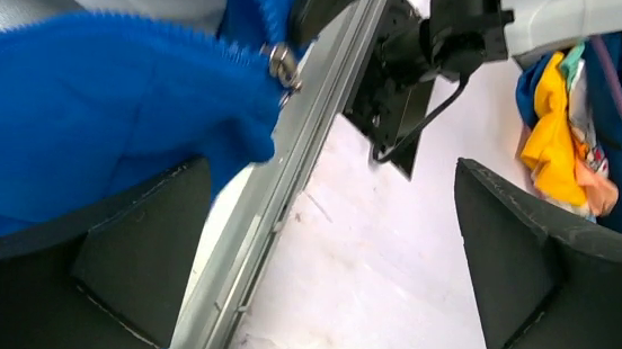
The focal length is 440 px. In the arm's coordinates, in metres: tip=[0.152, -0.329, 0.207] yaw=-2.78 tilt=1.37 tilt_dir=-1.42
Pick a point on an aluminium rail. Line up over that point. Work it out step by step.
Aluminium rail: at (276, 181)
Where the gripper would land: (126, 228)
Offset right in the picture ≈ 0.111 m
Offset up in the picture ≈ 0.050 m
Picture right, in the arm's axes = (cos(yaw), sin(yaw)) = (cos(-2.78), sin(-2.78)) = (-0.935, -0.354)
Picture up, in the arm's axes = (-sin(yaw), cos(yaw)) = (0.354, -0.935)
Move = offset right × picture right + offset up × picture up = 0.111 × (-0.935, -0.354) + 0.050 × (0.354, -0.935) = (-0.086, -0.086) m
Goal = tip + move = (0.152, -0.329) + (-0.086, -0.086) = (0.066, -0.415) m
Length of the move = √((-0.086)² + (-0.086)²) = 0.122 m
Lined up already (within 0.02 m)? 0.122 ≥ 0.02, so no
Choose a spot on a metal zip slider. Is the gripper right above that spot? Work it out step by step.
Metal zip slider: at (284, 64)
Where the gripper would land: (126, 228)
Offset right in the picture ≈ -0.031 m (measured parallel to the ground, though from here the point appears right of the landing spot)
Offset up in the picture ≈ 0.022 m
Picture right, in the arm's axes = (cos(yaw), sin(yaw)) = (cos(-2.78), sin(-2.78)) = (-0.935, -0.354)
Picture up, in the arm's axes = (-sin(yaw), cos(yaw)) = (0.354, -0.935)
Move = offset right × picture right + offset up × picture up = -0.031 × (-0.935, -0.354) + 0.022 × (0.354, -0.935) = (0.037, -0.010) m
Goal = tip + move = (0.152, -0.329) + (0.037, -0.010) = (0.189, -0.339) m
Length of the move = √(0.037² + (-0.010)²) = 0.038 m
Lined up (within 0.02 m)? 0.038 ≥ 0.02, so no
